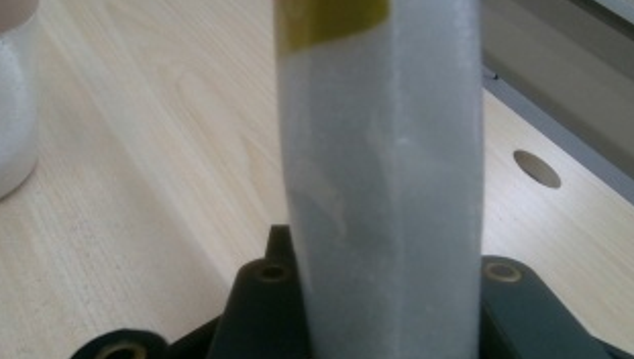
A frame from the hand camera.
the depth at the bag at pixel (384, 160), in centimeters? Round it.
6 centimeters.
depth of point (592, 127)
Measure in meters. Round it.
1.29 meters.
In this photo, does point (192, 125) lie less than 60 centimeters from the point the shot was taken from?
Yes.
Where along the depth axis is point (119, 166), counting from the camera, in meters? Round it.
0.22 meters.
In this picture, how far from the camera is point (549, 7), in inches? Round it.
51 inches.
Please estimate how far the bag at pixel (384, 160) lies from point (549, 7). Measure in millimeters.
1510 millimeters.
